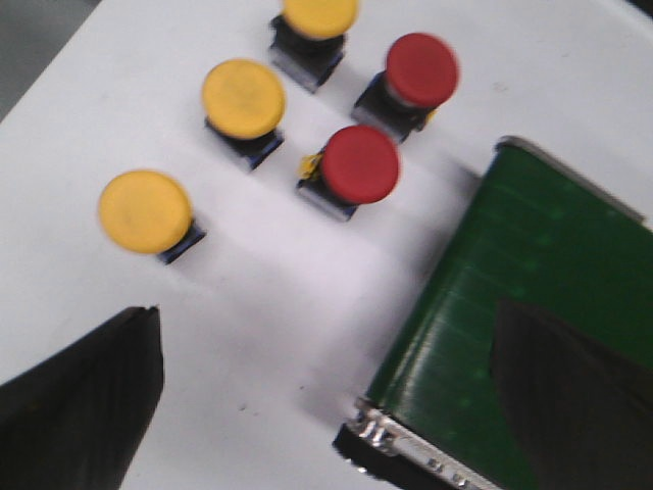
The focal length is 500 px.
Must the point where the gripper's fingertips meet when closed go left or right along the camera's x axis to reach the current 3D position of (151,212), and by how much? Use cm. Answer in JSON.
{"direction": "left", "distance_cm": 7.5}

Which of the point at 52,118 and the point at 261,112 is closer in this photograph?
the point at 261,112

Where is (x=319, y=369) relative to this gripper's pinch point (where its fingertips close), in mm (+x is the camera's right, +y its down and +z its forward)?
(-4, 51, 177)

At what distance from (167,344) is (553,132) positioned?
278mm

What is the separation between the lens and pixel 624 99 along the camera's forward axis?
35.2cm

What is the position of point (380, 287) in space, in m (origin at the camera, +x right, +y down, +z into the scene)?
(0.032, 0.038, 0.305)

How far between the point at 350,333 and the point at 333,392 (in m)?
0.035

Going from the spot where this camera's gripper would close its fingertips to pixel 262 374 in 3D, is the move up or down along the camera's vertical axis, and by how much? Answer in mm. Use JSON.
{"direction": "down", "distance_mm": 52}

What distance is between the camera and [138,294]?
281mm

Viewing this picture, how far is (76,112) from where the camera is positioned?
28.8 centimetres

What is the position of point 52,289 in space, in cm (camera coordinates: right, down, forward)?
(-14.9, 3.5, 27.5)

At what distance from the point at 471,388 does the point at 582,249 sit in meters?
0.090

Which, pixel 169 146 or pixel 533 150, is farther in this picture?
pixel 169 146

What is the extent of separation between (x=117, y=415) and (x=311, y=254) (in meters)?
0.208

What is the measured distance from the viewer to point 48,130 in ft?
0.931

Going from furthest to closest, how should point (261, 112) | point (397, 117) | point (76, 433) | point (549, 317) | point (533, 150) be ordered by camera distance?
point (397, 117)
point (533, 150)
point (261, 112)
point (549, 317)
point (76, 433)

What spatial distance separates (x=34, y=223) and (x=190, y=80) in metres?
0.118

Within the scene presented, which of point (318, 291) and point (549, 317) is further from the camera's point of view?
point (318, 291)

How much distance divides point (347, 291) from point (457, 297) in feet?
0.259

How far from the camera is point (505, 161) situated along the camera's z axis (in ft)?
0.845

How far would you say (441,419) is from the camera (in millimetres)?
231

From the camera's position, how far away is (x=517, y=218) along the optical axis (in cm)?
25.1

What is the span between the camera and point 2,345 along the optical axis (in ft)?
0.877

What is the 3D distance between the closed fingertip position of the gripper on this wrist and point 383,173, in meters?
0.134

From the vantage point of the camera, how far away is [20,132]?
0.922 feet

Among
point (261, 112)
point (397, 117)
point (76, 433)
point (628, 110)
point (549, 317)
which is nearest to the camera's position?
point (76, 433)

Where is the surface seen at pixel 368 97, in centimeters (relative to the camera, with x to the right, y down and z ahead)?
(2.3, -7.1, 28.3)
